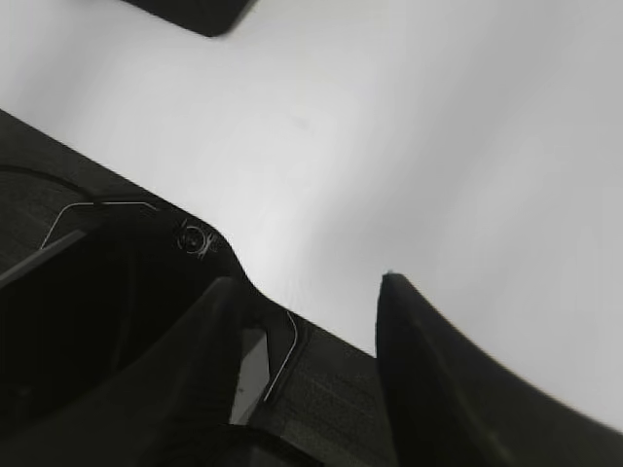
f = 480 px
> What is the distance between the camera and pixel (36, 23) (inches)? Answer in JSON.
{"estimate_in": 12.6}
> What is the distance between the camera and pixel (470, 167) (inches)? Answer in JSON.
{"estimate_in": 11.8}
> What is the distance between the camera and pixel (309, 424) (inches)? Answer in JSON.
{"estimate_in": 42.6}
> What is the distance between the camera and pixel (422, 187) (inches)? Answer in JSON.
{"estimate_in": 12.0}
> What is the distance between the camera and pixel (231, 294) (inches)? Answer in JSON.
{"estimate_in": 4.2}
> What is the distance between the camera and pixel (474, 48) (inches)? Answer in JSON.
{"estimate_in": 11.7}
